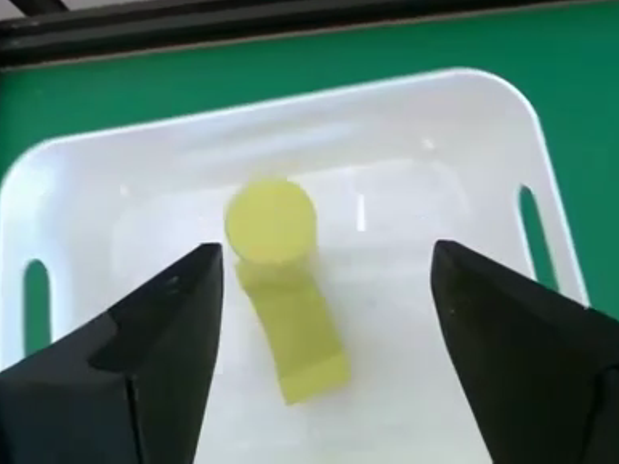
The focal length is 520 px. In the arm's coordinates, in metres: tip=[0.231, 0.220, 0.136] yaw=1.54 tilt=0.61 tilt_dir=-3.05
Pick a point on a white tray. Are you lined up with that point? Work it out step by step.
White tray: at (84, 230)
Where the gripper would land, going straight down: (327, 295)
Offset right in the picture ≈ -0.111 m
Offset up in the picture ≈ 0.030 m
Picture right, in the arm's axes = (cos(yaw), sin(yaw)) = (cos(1.54), sin(1.54)) = (0.031, 1.000)
Picture up, in the arm's axes = (-sin(yaw), cos(yaw)) = (-1.000, 0.031)
Move = offset right × picture right + offset up × picture up = -0.111 × (0.031, 1.000) + 0.030 × (-1.000, 0.031) = (-0.033, -0.110) m
New position = tip + move = (0.231, 0.220) + (-0.033, -0.110) = (0.198, 0.110) m
Length of the move = √((-0.033)² + (-0.110)²) = 0.115 m
Lined up (within 0.02 m)? 0.115 ≥ 0.02, so no
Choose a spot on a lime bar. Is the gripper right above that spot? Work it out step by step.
Lime bar: at (302, 333)
Where the gripper would land, going straight down: (327, 295)
Offset right in the picture ≈ -0.011 m
Offset up in the picture ≈ -0.016 m
Picture right, in the arm's axes = (cos(yaw), sin(yaw)) = (cos(1.54), sin(1.54)) = (0.031, 1.000)
Picture up, in the arm's axes = (-sin(yaw), cos(yaw)) = (-1.000, 0.031)
Move = offset right × picture right + offset up × picture up = -0.011 × (0.031, 1.000) + (-0.016) × (-1.000, 0.031) = (0.016, -0.011) m
New position = tip + move = (0.231, 0.220) + (0.016, -0.011) = (0.247, 0.209) m
Length of the move = √(0.016² + (-0.011)²) = 0.019 m
Lined up (within 0.02 m)? 0.019 < 0.02, so yes
